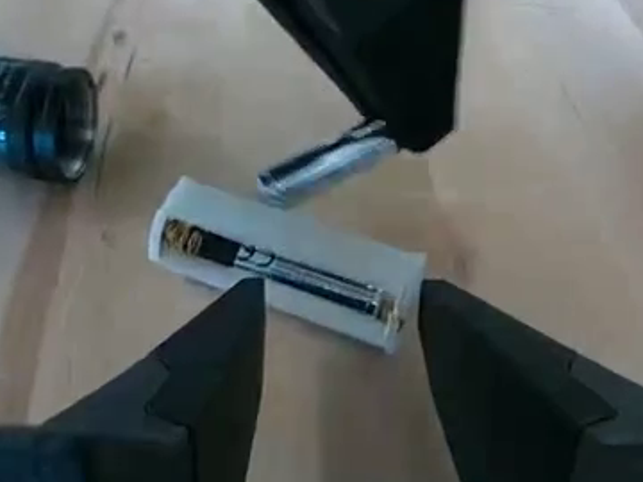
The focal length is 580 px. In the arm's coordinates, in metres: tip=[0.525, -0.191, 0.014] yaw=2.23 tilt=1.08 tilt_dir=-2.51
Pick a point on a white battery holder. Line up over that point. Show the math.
White battery holder: pixel (281, 270)
Spot straight below the gripper: (343, 299)
Error right in the picture ≈ -0.012 m
Error up in the picture ≈ 0.006 m
Picture right, in the arm's axes = (cos(yaw), sin(yaw)) = (cos(2.23), sin(2.23)) = (-0.612, 0.790)
Picture up, in the arm's axes = (-sin(yaw), cos(yaw)) = (-0.790, -0.612)
Move = error right × picture right + error up × picture up = -0.012 × (-0.612, 0.790) + 0.006 × (-0.790, -0.612) = (0.003, -0.013) m
Target = tip + move = (0.525, -0.191) + (0.003, -0.013) = (0.528, -0.204) m
Distance to move = √(0.003² + (-0.013)²) = 0.013 m
Already lined up (within 0.02 m)? 0.013 < 0.02, so yes
